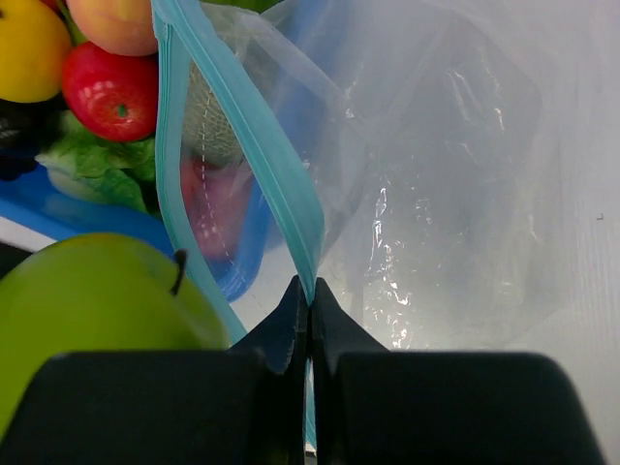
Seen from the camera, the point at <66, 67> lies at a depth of 284 millimeters.
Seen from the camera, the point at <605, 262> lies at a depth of 279 millimeters.
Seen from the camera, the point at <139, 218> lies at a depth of 355 millimeters.
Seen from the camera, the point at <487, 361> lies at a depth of 34 millimeters.
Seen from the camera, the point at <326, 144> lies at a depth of 309 millimeters.
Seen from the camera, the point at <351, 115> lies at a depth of 309 millimeters.
